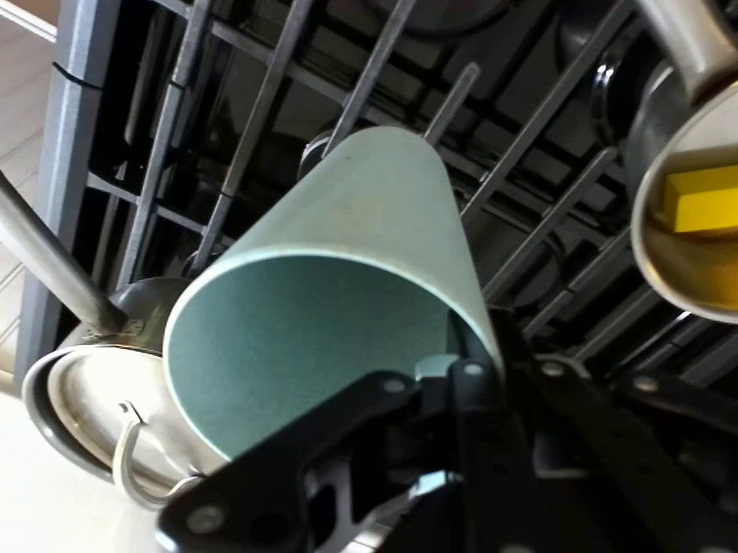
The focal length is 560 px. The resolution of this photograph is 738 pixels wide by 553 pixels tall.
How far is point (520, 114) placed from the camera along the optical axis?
0.365 meters

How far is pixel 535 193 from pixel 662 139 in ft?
0.375

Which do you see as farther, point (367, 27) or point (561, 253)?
point (561, 253)

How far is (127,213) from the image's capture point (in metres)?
0.459

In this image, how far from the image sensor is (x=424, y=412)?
0.397ft

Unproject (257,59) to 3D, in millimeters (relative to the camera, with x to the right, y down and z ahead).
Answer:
(-71, -140, 365)

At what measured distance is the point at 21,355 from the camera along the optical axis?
1.787 feet

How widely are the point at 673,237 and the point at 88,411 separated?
0.425m

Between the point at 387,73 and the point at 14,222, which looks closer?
the point at 14,222

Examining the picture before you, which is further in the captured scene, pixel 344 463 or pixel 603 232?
pixel 603 232

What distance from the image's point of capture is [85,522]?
2.023 ft

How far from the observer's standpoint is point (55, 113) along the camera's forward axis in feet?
1.258

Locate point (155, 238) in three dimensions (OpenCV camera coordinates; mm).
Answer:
(-172, -31, 459)

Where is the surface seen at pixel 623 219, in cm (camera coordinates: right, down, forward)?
(17.8, -4.0, 39.2)

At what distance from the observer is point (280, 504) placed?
0.089 meters

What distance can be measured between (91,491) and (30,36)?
0.796m

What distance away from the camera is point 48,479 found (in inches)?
24.48

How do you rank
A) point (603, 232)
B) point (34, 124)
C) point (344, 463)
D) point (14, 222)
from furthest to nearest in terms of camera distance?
point (34, 124)
point (603, 232)
point (14, 222)
point (344, 463)

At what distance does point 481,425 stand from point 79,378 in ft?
1.244

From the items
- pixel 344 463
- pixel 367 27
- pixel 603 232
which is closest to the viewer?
pixel 344 463

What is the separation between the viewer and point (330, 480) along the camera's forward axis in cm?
10.2

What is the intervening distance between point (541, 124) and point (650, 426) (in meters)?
0.266

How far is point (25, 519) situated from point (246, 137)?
499 mm
